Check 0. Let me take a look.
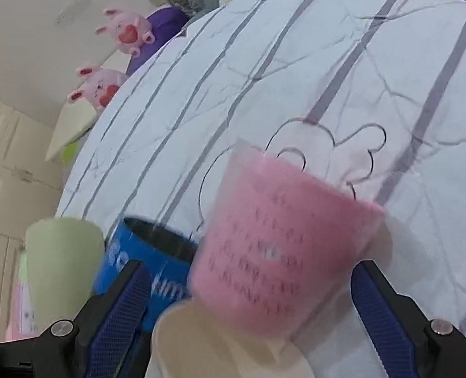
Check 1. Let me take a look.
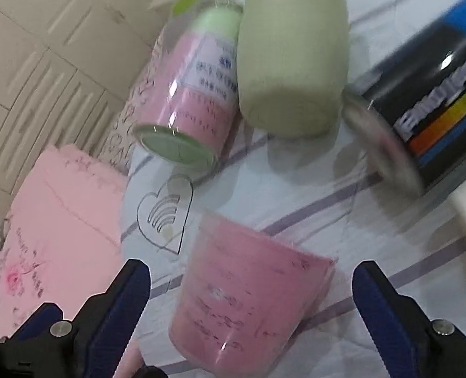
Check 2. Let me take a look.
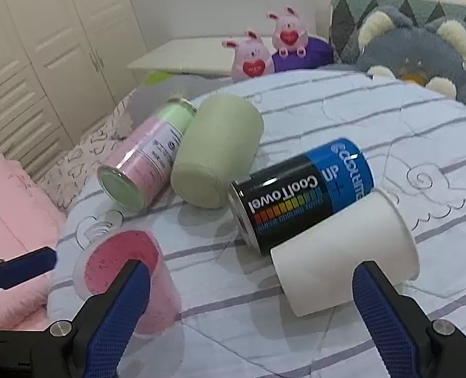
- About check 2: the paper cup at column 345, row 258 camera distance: 18.1 cm.
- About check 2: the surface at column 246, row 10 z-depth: 135.7 cm.
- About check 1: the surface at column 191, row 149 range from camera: 21.6 cm.
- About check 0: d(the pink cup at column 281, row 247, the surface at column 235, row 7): 26.8 cm.
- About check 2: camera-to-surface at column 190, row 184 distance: 29.3 cm.
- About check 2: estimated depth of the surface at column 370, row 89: 41.4 cm.
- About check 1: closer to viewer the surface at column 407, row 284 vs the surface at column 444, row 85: The surface at column 444, row 85.
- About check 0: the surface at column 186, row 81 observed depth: 28.1 cm.
